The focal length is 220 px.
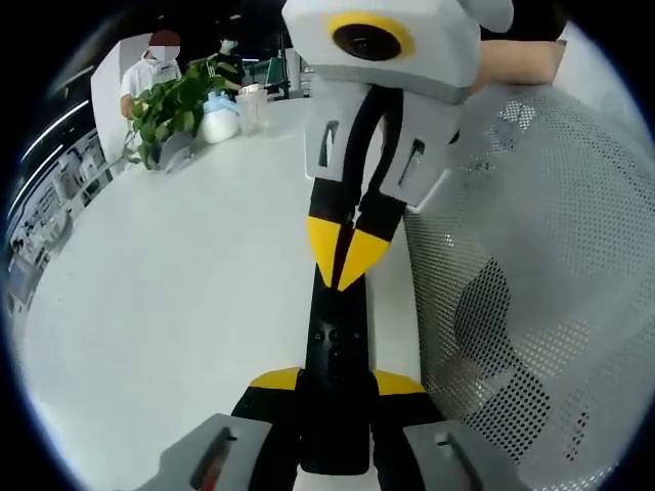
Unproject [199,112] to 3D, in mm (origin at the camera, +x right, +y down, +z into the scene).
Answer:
(-361, -393, 367)

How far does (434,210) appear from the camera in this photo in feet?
0.676

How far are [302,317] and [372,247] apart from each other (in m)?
0.073

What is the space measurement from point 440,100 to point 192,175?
1.413 feet

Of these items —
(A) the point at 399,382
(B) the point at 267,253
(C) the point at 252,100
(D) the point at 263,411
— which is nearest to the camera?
(D) the point at 263,411

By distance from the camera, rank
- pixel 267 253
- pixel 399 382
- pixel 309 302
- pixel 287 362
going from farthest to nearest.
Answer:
pixel 267 253, pixel 309 302, pixel 287 362, pixel 399 382

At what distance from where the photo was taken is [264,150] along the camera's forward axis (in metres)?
0.375

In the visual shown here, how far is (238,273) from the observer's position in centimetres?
17.6

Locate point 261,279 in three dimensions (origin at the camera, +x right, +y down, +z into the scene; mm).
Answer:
(-64, 14, 172)

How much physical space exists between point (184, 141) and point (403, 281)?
1.814 ft

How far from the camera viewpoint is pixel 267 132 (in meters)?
0.475

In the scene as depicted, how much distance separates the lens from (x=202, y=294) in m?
0.161

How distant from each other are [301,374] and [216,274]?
12.9cm

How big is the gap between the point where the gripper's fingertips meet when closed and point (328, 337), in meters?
0.008

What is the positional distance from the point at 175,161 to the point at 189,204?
0.248m

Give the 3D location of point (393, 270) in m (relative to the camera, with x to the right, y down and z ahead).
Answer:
(0.047, 0.006, 0.179)

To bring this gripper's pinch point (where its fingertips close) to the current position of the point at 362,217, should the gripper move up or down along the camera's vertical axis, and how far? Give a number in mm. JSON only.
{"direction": "up", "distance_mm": 75}

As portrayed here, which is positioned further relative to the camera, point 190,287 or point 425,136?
point 190,287

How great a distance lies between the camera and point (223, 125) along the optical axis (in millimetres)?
430

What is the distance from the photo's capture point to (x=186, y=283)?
16.7cm

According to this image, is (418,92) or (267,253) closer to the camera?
(418,92)

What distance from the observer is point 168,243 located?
0.667 ft

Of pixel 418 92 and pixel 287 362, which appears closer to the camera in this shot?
pixel 418 92

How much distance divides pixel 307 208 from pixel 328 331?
5.94 inches

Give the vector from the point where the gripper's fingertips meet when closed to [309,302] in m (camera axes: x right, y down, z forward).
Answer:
(-0.019, -0.021, 0.035)

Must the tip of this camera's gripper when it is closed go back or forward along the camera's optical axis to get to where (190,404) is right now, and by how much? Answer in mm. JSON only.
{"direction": "back", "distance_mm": 24}

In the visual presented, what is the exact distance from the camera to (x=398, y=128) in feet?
0.306
